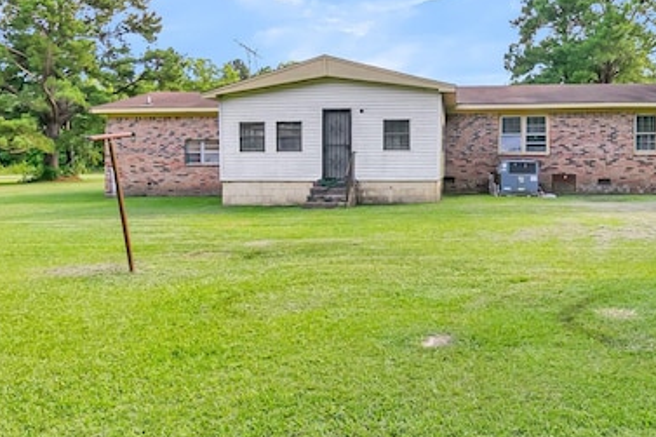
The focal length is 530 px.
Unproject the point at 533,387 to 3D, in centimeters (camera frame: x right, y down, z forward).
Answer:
(106, 86, 271)

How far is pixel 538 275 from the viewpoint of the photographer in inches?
196

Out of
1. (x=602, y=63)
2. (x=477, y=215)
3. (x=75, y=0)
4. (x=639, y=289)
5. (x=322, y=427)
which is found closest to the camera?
(x=322, y=427)

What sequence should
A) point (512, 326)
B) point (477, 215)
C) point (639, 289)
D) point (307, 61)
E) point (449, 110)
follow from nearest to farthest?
point (512, 326) → point (639, 289) → point (477, 215) → point (307, 61) → point (449, 110)

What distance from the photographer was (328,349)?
11.2ft

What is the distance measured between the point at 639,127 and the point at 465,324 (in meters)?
14.3

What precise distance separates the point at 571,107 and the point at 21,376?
49.7ft

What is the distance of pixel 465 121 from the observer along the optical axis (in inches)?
625

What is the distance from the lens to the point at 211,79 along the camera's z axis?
35967 mm

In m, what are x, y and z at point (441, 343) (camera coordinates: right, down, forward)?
(0.73, 0.78, 3.39)

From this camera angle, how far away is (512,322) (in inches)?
144

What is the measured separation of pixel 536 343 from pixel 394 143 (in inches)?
403

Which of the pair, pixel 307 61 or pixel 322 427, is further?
pixel 307 61

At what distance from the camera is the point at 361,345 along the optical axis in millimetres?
3437

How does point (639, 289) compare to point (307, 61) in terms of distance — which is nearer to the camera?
point (639, 289)

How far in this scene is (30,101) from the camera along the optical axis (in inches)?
1069

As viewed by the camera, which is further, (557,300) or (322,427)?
(557,300)

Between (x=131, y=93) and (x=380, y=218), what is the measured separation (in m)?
25.0

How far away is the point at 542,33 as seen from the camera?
26.9 metres

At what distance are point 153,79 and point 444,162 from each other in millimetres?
21448

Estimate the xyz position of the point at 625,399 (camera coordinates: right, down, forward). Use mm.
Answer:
(1450, 878, 2525)

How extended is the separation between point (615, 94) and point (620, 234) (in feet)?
32.8

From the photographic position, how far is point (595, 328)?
11.4ft
